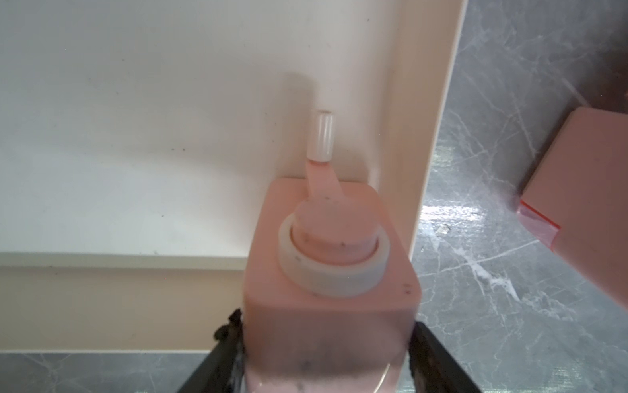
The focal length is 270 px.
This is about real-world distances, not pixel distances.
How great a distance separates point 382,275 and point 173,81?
0.12 meters

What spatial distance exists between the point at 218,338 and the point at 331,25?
0.389ft

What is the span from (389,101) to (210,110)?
3.32 inches

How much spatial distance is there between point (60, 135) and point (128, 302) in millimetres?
86

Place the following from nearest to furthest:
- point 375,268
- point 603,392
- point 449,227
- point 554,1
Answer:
point 375,268
point 554,1
point 449,227
point 603,392

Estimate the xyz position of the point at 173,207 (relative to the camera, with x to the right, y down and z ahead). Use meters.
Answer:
(-0.074, 0.005, 0.149)

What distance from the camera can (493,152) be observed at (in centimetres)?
13.7

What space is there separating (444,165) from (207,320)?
14.8 cm

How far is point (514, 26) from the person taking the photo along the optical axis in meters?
0.11

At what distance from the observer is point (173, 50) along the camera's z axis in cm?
11.8

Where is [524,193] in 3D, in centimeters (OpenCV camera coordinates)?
(11.6, -0.2, 14.0)

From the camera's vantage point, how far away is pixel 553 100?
0.12 metres

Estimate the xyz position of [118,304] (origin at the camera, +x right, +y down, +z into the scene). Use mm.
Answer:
(-105, 54, 154)

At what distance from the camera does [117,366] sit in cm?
21.1

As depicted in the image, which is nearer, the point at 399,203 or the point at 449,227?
the point at 399,203

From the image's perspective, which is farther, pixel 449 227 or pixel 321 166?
pixel 449 227

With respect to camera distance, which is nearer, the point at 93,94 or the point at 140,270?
the point at 93,94

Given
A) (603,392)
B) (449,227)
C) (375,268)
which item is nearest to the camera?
(375,268)

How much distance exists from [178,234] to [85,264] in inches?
2.40

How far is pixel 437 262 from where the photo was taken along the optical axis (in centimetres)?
16.7

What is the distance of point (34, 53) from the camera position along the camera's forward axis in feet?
0.39

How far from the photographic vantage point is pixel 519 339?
0.649 ft

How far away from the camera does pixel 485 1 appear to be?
4.24 inches
